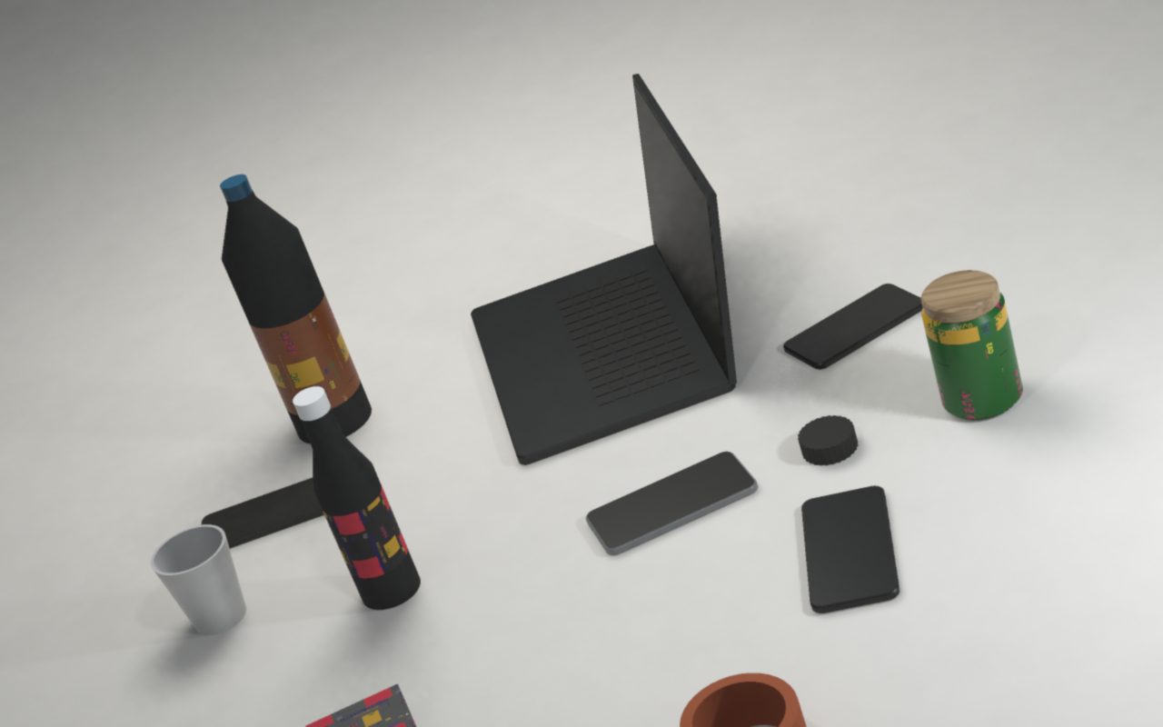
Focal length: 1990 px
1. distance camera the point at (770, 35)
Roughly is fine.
9 feet.
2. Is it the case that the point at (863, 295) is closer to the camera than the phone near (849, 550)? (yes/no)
No.
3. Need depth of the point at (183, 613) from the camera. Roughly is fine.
7 feet.
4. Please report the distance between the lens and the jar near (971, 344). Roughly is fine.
6 feet.
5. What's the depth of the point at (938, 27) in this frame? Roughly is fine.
9 feet.
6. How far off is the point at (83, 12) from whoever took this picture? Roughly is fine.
13 feet.
